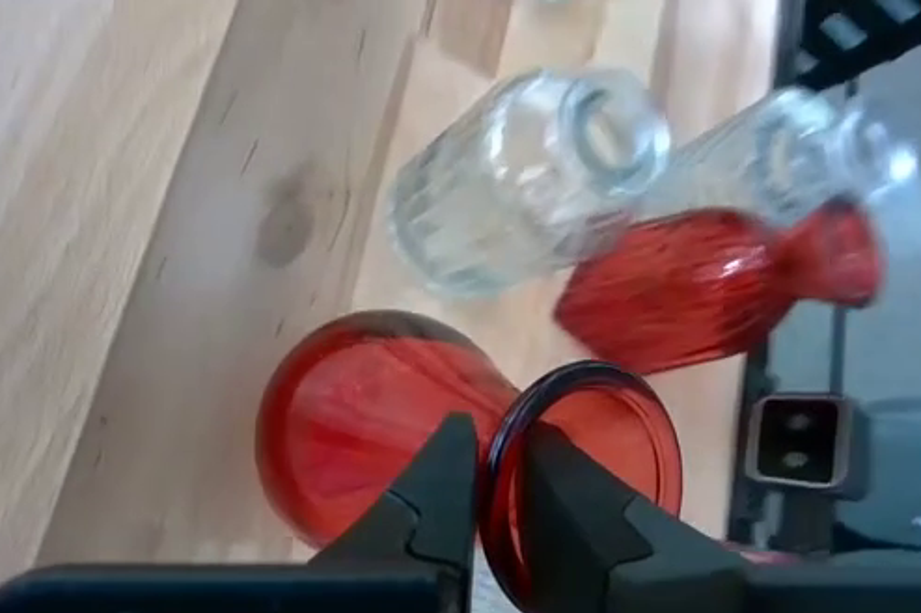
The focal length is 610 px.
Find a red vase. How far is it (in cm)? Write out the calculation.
Location: (672, 304)
Edge pixels: (556, 317), (874, 248)
Apparent span = sqrt((874 - 556)**2 + (317 - 248)**2) = 325 px
Real span ~ 11.9 cm
Depth = focal length * real span / apparent span = 610 * 11.9 / 325 = 22.3 cm
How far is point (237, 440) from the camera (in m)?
0.20
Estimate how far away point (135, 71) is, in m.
0.16
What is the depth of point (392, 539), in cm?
6.3
